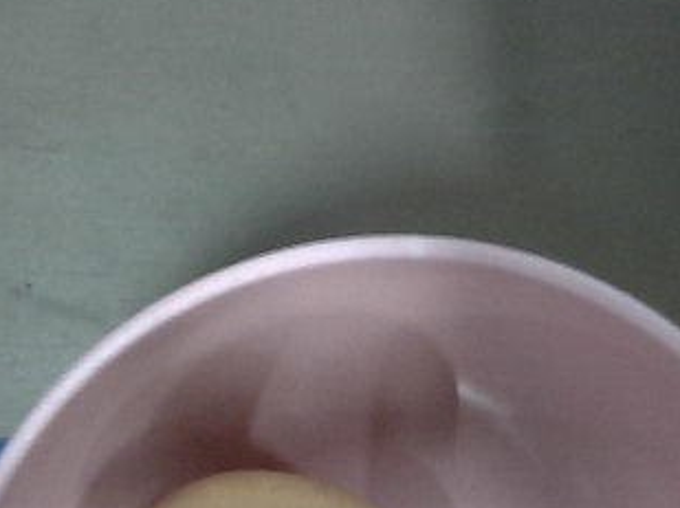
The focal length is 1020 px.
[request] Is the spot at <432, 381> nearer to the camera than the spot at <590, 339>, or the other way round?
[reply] the spot at <590, 339>
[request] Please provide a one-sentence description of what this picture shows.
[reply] The picture shows part of a pink, round-rimmed container resting on a grey-green surface, with a rounded, yellowish-tan object partly visible inside it.
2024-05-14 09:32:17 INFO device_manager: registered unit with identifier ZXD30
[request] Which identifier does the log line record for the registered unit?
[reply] The identifier is ZXD30.
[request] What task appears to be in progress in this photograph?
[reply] The task is not certain, but it may involve placing an item into a container or removing one from it.
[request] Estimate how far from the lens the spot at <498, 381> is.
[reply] approximately 19.1cm
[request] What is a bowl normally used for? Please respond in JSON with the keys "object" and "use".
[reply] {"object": "bowl", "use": "holding or serving food and other small items"}
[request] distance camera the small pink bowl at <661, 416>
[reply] approximately 16.3cm
